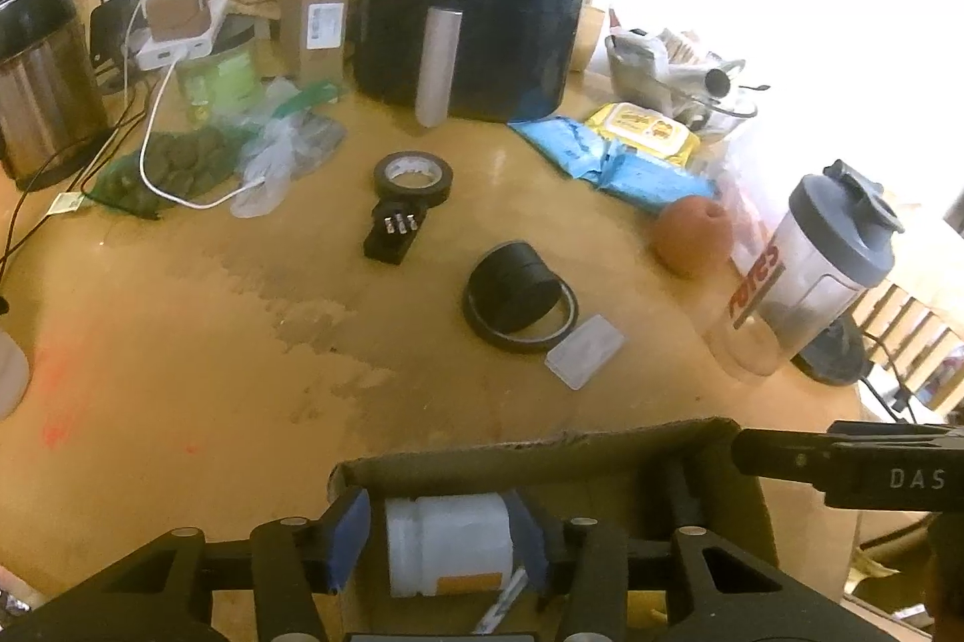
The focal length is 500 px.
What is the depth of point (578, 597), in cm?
7.4
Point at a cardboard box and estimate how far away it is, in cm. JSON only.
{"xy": [532, 458], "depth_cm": 25.6}
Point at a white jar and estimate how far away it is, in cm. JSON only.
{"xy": [448, 554], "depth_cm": 22.9}
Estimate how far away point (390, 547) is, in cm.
22.7
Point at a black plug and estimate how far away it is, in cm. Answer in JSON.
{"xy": [395, 234], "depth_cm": 36.4}
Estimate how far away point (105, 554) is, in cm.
25.4
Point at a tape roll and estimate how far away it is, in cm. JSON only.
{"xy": [412, 174], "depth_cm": 44.5}
